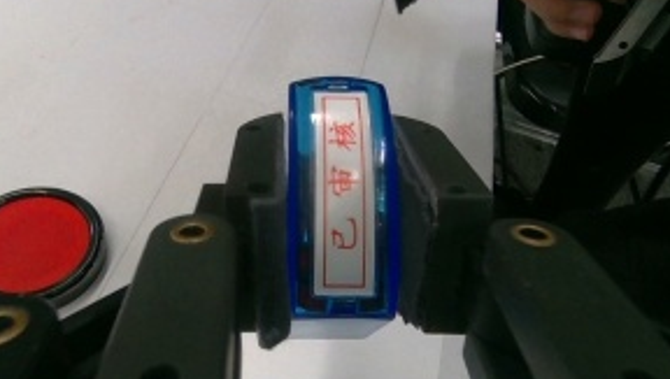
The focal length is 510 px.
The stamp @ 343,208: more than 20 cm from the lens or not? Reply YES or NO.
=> NO
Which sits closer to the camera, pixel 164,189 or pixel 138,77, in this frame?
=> pixel 164,189
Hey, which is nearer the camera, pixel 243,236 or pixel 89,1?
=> pixel 243,236
